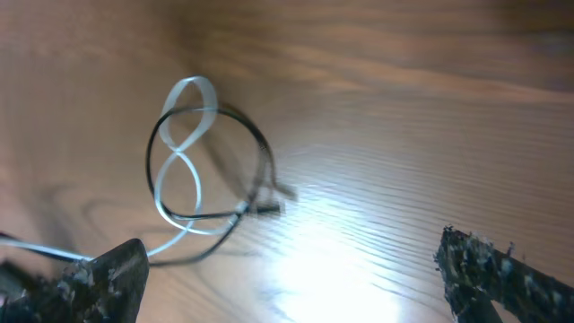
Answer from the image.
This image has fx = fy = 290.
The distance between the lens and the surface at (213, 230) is 12.9 in.
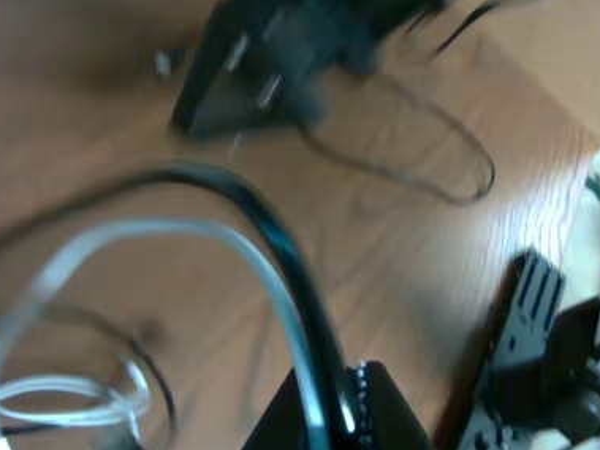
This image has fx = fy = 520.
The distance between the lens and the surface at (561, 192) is 28.2 in.
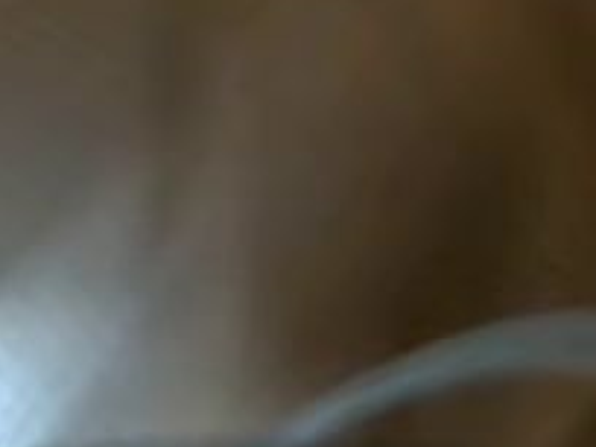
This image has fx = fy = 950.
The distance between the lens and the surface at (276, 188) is 7.0 in.
